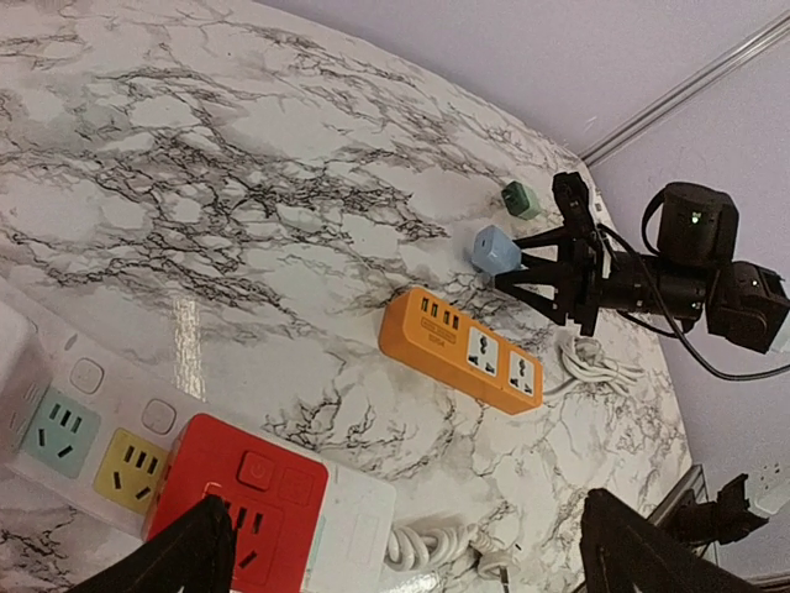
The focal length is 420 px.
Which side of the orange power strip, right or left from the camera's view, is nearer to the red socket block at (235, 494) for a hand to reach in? Left.
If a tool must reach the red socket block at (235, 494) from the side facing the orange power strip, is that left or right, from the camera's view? Right.
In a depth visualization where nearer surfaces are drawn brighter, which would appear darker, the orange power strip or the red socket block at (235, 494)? The orange power strip.
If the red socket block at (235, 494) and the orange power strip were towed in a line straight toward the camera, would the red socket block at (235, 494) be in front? Yes.
